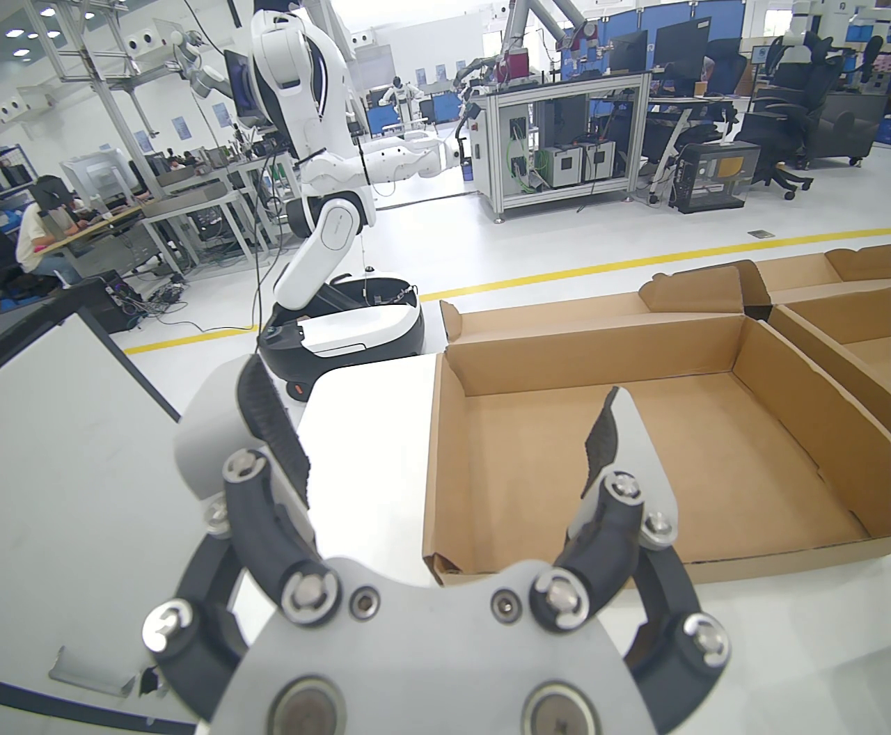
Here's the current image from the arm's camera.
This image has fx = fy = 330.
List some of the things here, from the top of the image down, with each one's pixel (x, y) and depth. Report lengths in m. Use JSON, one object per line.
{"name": "black computer monitor", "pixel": [682, 46], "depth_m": 2.186}
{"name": "black computer monitor", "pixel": [628, 53], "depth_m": 2.668}
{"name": "black computer monitor", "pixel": [237, 65], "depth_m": 0.889}
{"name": "black office chair", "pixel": [729, 65], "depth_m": 2.314}
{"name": "metal frame workbench", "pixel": [638, 84], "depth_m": 2.377}
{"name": "white desk", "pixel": [688, 104], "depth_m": 2.359}
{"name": "blue partition panel", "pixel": [447, 105], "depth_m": 4.076}
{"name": "blue partition panel", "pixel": [379, 117], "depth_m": 4.105}
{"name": "black 3D printer", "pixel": [708, 177], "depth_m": 2.386}
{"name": "open brown cardboard box", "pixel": [772, 466], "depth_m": 0.260}

